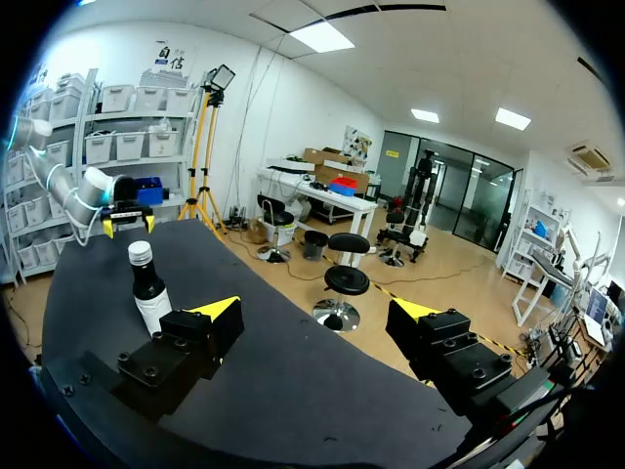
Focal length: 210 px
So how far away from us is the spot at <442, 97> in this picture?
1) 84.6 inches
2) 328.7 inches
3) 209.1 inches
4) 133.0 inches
1) 84.6 inches
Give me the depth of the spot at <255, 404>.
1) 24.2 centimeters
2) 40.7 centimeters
1) 24.2 centimeters
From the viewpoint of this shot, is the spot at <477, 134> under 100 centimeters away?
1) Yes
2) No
2) No
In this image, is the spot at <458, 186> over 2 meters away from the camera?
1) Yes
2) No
1) Yes
